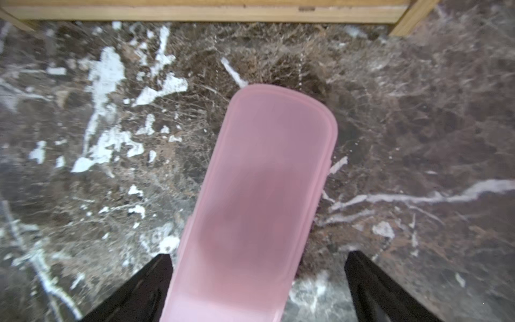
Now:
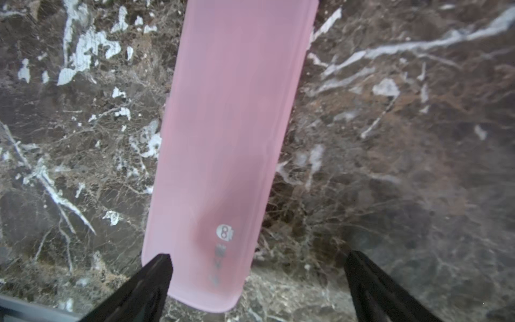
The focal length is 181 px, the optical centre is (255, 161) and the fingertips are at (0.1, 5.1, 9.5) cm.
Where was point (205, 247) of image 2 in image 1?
out of view
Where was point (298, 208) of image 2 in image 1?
out of view
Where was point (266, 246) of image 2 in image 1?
out of view
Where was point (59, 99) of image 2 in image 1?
[72, 185]
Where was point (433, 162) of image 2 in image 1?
[423, 301]
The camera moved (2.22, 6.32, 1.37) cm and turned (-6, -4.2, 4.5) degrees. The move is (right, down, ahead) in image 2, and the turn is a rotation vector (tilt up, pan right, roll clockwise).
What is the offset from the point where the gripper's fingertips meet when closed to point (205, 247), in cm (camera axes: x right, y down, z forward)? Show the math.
Match in image 1: out of view, so can't triangulate
Estimated depth ≈ 12.3 cm
Right of the camera ≈ -3.4 cm
Down from the camera ≈ 5.4 cm
From the fingertips = (right, down, depth) − fingertips = (-3.4, 5.4, 12.3) − (0.1, 5.1, 9.5) = (-3.5, 0.3, 2.8) cm
Would closing now pinch that exact spot? no
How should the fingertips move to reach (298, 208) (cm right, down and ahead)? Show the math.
Match in image 1: out of view, so can't triangulate
Estimated depth ≈ 12.0 cm
Right of the camera ≈ 2.9 cm
Down from the camera ≈ 2.9 cm
From the fingertips = (right, down, depth) − fingertips = (2.9, 2.9, 12.0) − (0.1, 5.1, 9.5) = (2.8, -2.2, 2.5) cm
Would closing now pinch that exact spot? no
